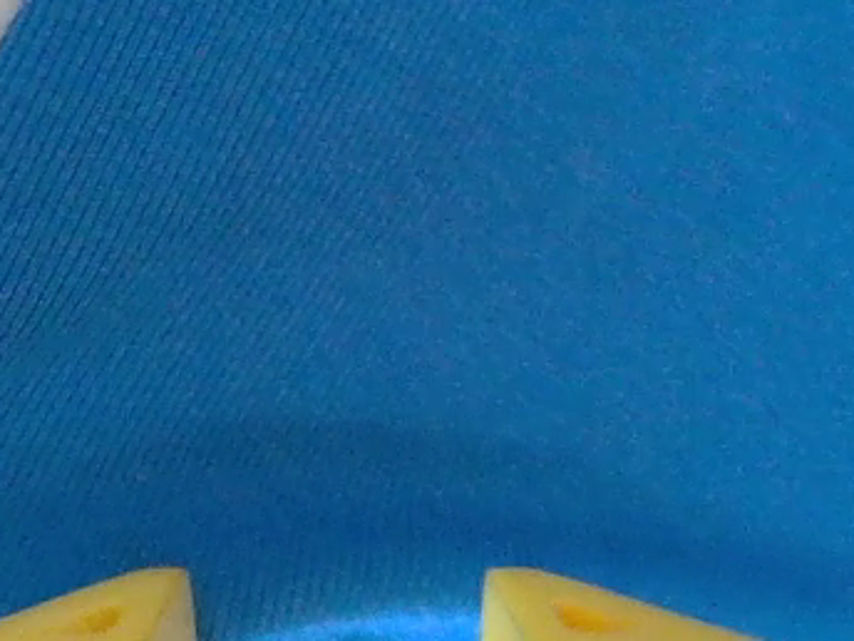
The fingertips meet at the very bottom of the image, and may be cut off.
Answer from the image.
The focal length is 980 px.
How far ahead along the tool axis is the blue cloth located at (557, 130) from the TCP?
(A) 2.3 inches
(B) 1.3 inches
(A) 2.3 inches
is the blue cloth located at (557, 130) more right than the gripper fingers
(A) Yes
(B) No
(A) Yes
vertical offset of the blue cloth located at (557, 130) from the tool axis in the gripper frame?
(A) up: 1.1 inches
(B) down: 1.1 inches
(A) up: 1.1 inches
